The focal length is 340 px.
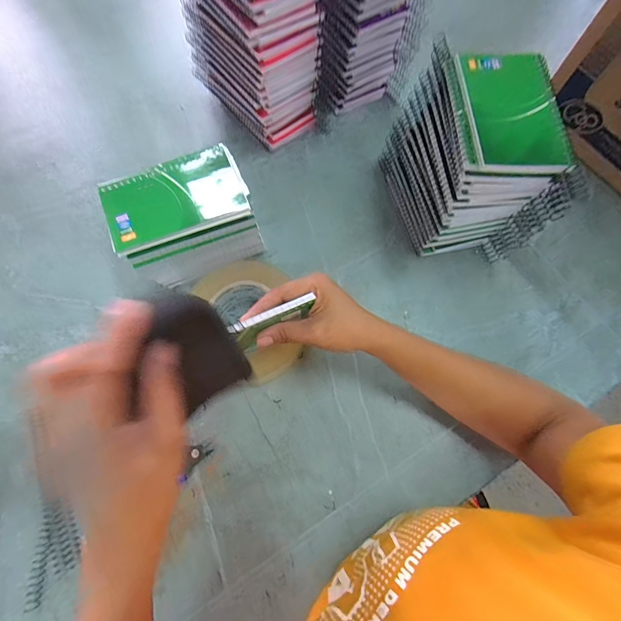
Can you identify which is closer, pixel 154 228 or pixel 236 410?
pixel 154 228

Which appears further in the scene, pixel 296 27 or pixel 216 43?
pixel 216 43

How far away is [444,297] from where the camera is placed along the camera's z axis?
1.399 ft

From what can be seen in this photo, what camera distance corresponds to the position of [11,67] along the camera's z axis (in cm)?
56.8

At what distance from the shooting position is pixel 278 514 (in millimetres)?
350

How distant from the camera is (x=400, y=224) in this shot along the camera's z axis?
45.3 centimetres

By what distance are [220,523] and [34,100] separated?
2.203ft

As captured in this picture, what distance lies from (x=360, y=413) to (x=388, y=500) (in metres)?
0.090

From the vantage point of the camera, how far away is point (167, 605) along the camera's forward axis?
32.1 cm

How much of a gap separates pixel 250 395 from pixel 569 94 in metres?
0.576

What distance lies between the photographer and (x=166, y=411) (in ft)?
0.659

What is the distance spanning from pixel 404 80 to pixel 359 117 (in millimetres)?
80

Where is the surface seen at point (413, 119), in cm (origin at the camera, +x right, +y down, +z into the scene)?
(11.9, -22.0, 39.6)

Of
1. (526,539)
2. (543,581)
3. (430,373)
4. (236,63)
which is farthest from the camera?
(236,63)

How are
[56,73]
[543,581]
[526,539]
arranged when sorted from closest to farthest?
[543,581], [526,539], [56,73]

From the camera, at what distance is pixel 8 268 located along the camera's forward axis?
0.434m

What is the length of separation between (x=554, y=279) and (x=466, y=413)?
0.236 meters

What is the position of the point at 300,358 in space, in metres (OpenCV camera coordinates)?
(-0.012, 0.055, 0.402)

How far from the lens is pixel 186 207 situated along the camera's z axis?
0.340m

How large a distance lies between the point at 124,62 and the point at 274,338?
599mm

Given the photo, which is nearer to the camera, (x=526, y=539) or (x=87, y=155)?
(x=526, y=539)

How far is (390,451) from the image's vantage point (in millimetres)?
372

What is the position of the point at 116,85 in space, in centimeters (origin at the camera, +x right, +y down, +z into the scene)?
(-31.6, -36.7, 56.2)
